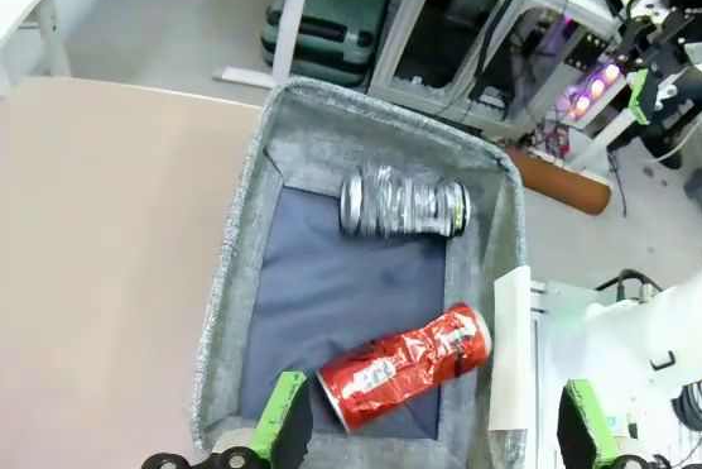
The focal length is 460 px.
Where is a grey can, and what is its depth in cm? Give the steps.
Location: (404, 205)
Edges: (338, 198), (470, 203)
Span in pixels = √((470 - 338)² + (203 - 198)²) = 132 px
Physical span ≈ 12.5 cm
Depth = focal length × physical span / span in pixels = 460 × 12.5 / 132 = 43.6 cm
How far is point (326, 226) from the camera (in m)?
0.400
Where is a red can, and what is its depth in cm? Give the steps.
Location: (404, 365)
Edges: (393, 335), (421, 392)
Span in pixels = √((421 - 393)² + (392 - 335)²) = 64 px
Physical span ≈ 4.7 cm
Depth = focal length × physical span / span in pixels = 460 × 4.7 / 64 = 33.8 cm
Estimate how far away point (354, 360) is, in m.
0.320
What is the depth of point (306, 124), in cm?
36.9
